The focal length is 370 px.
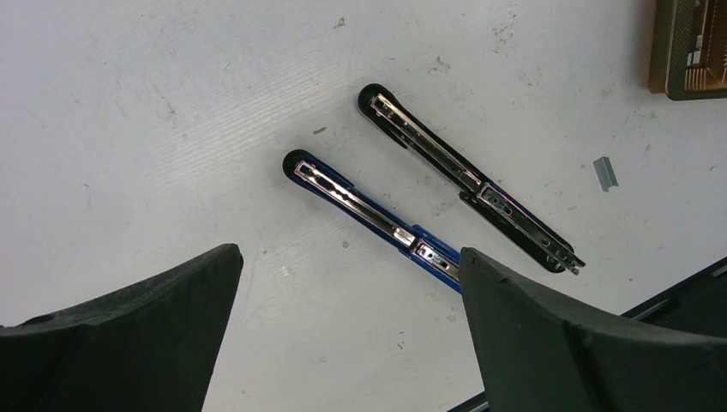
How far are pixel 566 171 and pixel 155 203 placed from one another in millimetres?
400

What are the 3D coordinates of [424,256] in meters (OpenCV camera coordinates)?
(0.060, 0.043, 0.352)

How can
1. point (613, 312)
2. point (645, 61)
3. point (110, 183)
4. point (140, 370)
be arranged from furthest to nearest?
point (613, 312)
point (645, 61)
point (110, 183)
point (140, 370)

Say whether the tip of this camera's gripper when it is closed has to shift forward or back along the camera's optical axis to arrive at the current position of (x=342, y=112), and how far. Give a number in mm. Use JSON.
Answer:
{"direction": "forward", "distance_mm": 184}

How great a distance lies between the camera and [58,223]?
0.315 metres

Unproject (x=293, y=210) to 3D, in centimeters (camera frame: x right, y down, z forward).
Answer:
(-6.3, 0.0, 34.7)

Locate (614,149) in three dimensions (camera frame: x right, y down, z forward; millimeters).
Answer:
(266, -64, 386)

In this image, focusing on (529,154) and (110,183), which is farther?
(529,154)

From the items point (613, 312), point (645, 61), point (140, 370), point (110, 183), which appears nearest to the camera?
point (140, 370)

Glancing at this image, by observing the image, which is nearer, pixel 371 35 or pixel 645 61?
pixel 371 35

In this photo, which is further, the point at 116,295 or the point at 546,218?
the point at 546,218

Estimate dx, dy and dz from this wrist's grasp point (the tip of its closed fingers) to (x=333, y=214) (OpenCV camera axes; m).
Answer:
(-0.021, -0.013, 0.204)

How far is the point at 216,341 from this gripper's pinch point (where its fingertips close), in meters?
0.057

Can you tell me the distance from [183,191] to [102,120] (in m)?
0.085

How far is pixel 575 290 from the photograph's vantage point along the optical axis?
1.373ft

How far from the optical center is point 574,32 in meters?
0.351

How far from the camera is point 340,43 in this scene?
0.320 metres

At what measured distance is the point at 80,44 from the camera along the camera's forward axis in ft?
0.947

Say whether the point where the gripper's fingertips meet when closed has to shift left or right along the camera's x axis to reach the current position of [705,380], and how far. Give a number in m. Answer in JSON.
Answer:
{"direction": "right", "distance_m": 0.048}

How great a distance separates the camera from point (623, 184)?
0.397 m

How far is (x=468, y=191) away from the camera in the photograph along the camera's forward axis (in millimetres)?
348

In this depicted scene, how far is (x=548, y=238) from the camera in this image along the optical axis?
37.1cm

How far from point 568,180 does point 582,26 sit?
5.88 inches

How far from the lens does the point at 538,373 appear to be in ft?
0.270

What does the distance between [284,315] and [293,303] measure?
16mm

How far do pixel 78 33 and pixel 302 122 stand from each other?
18.4 cm

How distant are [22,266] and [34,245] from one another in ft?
0.072
